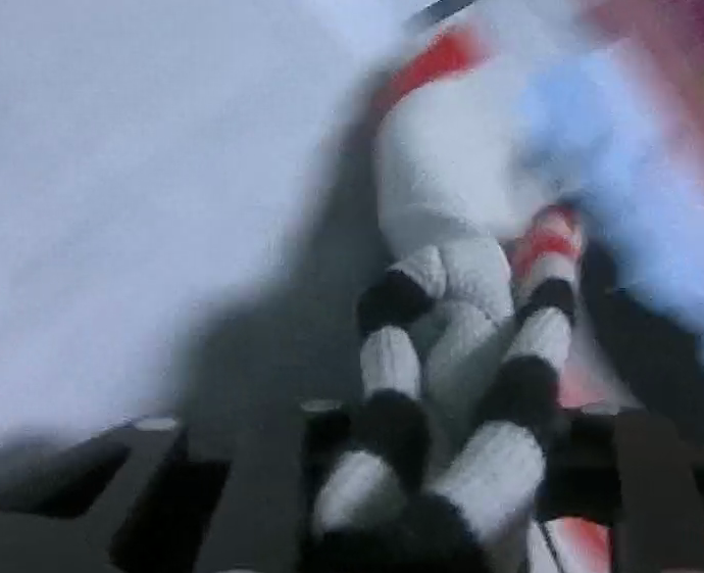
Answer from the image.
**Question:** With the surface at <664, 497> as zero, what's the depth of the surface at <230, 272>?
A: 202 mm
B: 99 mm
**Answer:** B

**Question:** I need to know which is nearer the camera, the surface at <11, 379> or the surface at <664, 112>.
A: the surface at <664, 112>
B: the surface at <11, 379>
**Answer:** B

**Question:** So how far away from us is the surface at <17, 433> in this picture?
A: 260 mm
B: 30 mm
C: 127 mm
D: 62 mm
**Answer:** C

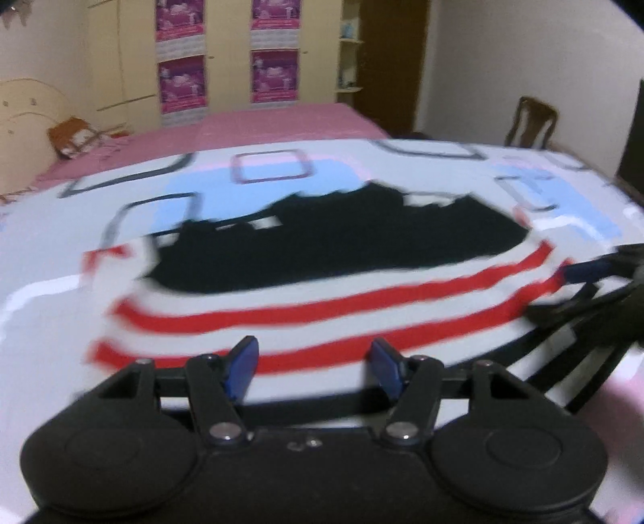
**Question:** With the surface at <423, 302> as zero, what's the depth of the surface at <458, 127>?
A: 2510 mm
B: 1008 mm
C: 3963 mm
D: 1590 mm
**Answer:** A

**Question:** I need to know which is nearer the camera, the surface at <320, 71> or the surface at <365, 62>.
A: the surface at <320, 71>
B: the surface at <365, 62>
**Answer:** A

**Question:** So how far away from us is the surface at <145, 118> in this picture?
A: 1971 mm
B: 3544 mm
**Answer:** A

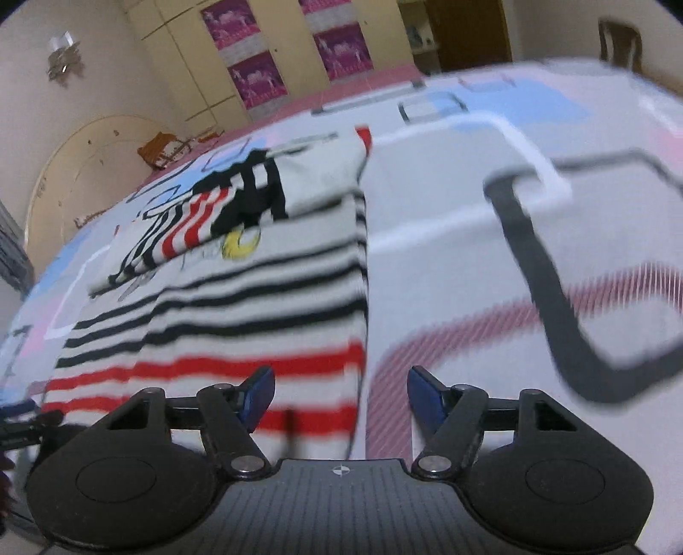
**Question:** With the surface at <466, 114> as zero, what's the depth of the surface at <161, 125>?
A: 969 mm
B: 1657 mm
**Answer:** B

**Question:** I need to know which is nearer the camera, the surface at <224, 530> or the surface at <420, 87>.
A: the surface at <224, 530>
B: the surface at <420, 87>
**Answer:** A

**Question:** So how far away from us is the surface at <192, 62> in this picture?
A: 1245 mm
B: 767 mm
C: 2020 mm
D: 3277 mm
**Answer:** C

